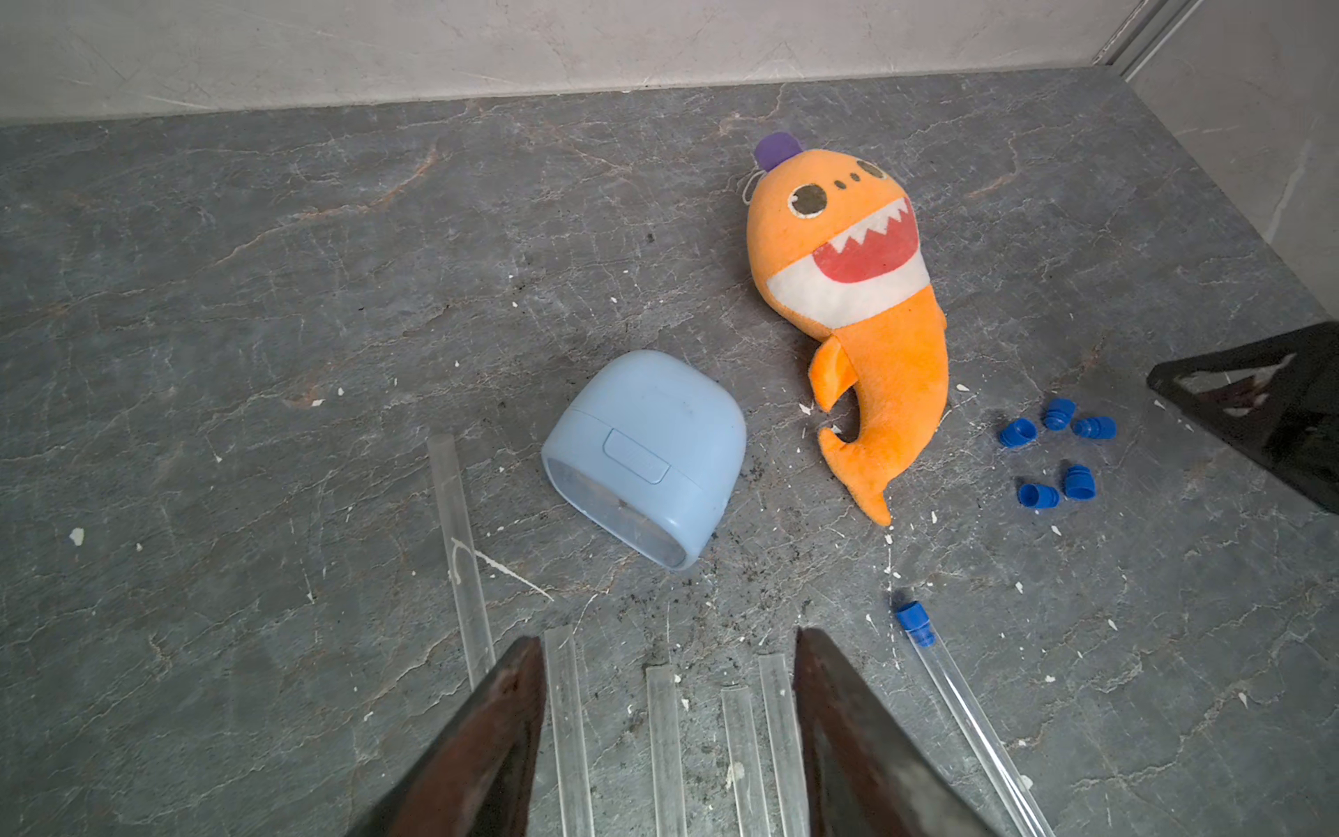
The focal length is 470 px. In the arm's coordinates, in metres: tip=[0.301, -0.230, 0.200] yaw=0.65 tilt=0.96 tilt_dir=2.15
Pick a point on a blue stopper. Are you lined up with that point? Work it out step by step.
Blue stopper: pixel (1020, 431)
Where the gripper would land if lowered vertically: (634, 662)
Offset right in the picture ~ 0.264 m
Offset up in the picture ~ 0.134 m
Picture right, in the arm's axes = (cos(yaw), sin(yaw)) = (cos(0.65), sin(0.65)) = (0.796, 0.605)
Picture up, in the arm's axes = (-sin(yaw), cos(yaw)) = (-0.605, 0.796)
Move = offset right * picture right + offset up * picture up = 0.264 * (0.796, 0.605) + 0.134 * (-0.605, 0.796) = (0.129, 0.266) m
Target = tip + move = (0.301, -0.230) + (0.129, 0.266) = (0.430, 0.036) m
Length of the move = sqrt(0.129**2 + 0.266**2) = 0.296 m
Lined up (within 0.02 m)? 0.296 >= 0.02, so no
